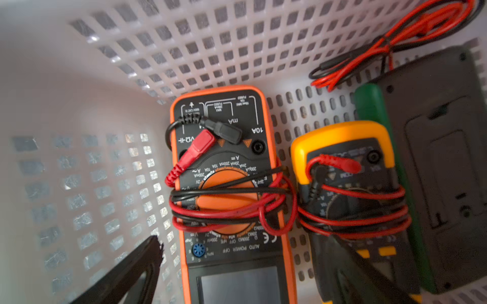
Vertically in the image, from the orange multimeter at (x=223, y=177) to the basket at (x=184, y=39): up or down?
1. down
2. up
2.
In the frame, is the basket at (x=184, y=39) right or left of the jaws?
1. left
2. right
1.
On which side of the gripper's jaws does the orange multimeter at (x=223, y=177) appear in the photo, left or right?
1. left
2. right
1.
